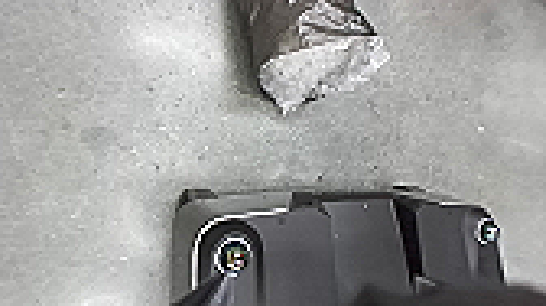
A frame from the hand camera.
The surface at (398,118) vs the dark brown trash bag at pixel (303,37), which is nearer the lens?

the dark brown trash bag at pixel (303,37)

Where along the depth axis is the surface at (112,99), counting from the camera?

65 centimetres

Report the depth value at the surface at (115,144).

65 centimetres

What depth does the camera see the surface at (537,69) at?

125 centimetres

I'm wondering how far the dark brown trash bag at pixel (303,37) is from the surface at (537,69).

127 centimetres

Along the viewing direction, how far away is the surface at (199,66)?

72 centimetres

